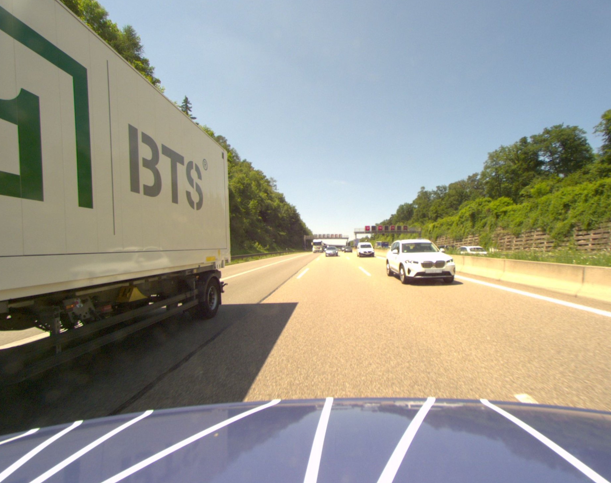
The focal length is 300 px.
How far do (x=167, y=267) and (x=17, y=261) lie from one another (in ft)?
7.47

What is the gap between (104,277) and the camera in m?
3.69

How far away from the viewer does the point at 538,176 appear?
7417cm

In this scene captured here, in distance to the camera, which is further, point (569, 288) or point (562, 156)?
point (562, 156)

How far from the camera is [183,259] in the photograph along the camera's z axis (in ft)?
18.2

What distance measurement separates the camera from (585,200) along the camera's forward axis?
33159 mm

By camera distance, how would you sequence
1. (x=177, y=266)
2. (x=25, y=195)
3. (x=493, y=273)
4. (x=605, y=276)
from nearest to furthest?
(x=25, y=195) < (x=177, y=266) < (x=605, y=276) < (x=493, y=273)

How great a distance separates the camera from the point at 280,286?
1254 cm

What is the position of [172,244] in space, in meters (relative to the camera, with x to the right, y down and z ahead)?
(-2.15, 0.06, 5.18)

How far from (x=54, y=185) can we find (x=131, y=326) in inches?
77.8

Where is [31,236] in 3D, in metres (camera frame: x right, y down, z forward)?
(-2.38, -0.04, 2.86)

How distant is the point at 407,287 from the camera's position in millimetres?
10785

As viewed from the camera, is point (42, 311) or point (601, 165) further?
point (601, 165)

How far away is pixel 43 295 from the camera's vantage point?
294cm

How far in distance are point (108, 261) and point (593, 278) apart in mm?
9827

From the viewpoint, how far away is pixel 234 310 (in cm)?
820

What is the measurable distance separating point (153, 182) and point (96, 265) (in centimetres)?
160

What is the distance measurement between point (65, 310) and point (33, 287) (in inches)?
48.1

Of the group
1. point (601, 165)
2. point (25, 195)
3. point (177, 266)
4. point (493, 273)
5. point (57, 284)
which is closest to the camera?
point (25, 195)

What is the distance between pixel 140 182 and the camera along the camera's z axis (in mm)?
4453

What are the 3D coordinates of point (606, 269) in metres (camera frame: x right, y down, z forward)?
(7.80, 0.74, 7.11)

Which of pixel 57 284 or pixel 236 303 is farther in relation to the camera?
pixel 236 303

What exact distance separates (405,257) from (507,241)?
46.9m
